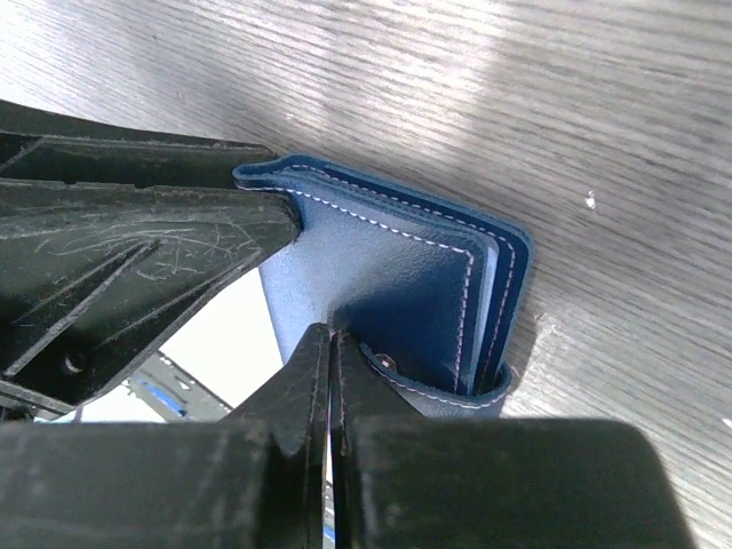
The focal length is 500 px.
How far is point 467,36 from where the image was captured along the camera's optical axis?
8.3 centimetres

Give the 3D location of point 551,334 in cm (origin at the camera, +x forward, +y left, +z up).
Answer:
(11.2, -4.1, -1.3)

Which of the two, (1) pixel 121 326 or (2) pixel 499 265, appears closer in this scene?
(2) pixel 499 265

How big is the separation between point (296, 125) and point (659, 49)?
7.5 cm

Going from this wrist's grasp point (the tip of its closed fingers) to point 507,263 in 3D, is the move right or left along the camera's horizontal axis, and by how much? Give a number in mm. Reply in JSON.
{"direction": "right", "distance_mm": 39}

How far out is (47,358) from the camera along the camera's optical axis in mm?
123

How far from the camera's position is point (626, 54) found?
0.072 m

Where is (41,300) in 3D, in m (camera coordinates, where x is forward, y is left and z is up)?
(0.113, 0.077, -0.006)

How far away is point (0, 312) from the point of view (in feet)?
0.369

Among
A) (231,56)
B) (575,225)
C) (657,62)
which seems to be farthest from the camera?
(231,56)

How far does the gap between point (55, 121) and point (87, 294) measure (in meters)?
0.042

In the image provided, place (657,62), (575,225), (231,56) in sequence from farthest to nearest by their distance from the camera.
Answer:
(231,56), (575,225), (657,62)

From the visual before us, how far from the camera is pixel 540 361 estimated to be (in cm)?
12.0

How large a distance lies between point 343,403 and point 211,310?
144 mm

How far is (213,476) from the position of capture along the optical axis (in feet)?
0.104

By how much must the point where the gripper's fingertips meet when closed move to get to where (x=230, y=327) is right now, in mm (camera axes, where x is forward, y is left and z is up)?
(63, 49, -6)

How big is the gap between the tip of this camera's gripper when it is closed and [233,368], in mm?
109

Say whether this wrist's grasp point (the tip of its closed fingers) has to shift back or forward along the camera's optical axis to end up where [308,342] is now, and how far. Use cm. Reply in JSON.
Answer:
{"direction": "back", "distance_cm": 2.8}

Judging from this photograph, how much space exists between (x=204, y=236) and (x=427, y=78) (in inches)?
2.48

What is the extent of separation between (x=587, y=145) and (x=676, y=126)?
1.3cm

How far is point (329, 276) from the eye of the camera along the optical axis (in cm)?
13.2

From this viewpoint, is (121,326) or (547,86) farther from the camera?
(121,326)

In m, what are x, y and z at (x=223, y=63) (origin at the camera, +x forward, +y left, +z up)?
(0.120, 0.035, 0.052)

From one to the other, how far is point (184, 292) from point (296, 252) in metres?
0.032

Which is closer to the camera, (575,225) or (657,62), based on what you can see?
(657,62)

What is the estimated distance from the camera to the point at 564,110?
0.082 meters

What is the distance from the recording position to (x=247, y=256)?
128 mm
